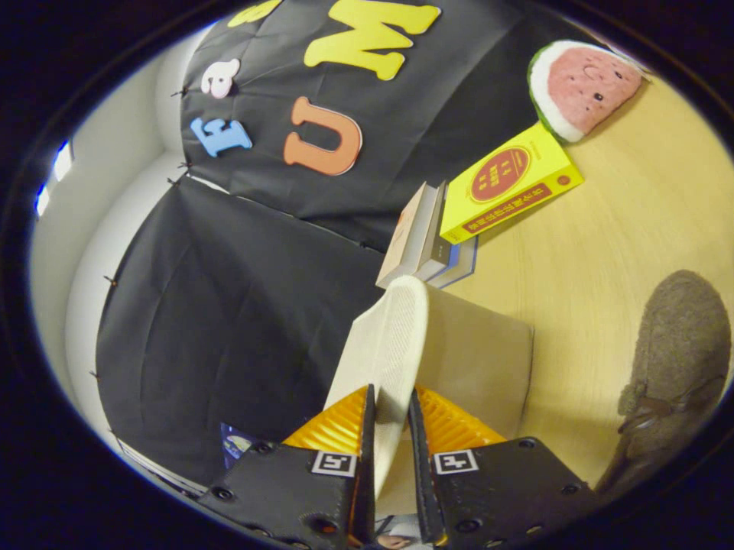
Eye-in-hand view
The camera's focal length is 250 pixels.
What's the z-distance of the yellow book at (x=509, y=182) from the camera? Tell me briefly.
Somewhere near 31.2 cm.
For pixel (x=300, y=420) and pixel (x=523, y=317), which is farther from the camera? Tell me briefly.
Looks like pixel (x=300, y=420).
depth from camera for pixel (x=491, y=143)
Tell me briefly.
That's 53.3 cm.
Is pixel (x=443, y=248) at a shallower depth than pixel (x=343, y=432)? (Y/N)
N
